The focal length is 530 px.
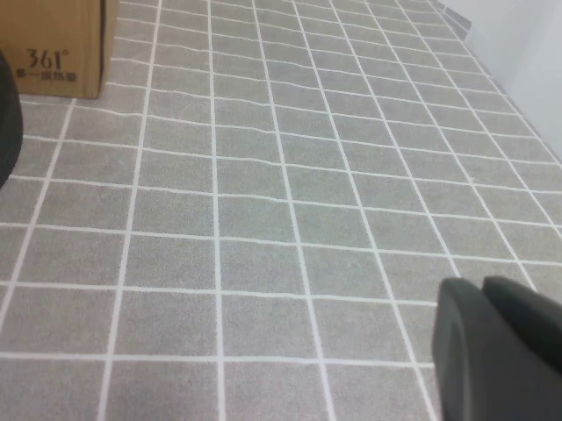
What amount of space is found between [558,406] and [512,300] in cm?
3.5

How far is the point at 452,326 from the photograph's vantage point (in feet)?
0.34

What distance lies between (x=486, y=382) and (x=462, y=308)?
1.00 inches

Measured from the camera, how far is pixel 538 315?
9.8cm

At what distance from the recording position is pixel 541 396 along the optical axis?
7.3 cm

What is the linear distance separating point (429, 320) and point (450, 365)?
7.64 inches

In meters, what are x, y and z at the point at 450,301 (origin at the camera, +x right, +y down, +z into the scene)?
(0.036, 0.017, 0.108)

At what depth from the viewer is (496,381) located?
77 millimetres

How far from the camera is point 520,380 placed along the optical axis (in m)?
0.08

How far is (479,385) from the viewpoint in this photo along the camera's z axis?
76 mm

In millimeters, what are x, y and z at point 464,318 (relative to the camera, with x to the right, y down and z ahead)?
(35, 19, 96)

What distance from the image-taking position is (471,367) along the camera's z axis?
82 mm

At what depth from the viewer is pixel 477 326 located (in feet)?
0.31

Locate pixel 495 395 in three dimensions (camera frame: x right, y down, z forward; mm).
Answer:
(31, 25, 73)

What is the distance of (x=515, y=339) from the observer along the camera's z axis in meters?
0.09
